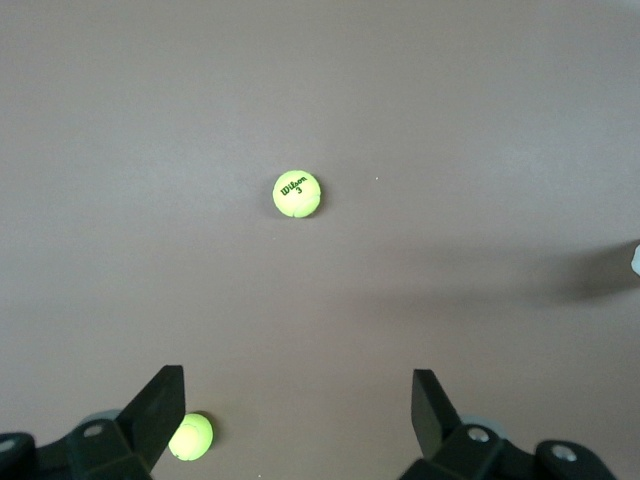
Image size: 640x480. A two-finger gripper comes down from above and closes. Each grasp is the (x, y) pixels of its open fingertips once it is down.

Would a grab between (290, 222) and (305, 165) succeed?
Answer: Yes

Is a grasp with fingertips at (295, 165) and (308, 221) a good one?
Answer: Yes

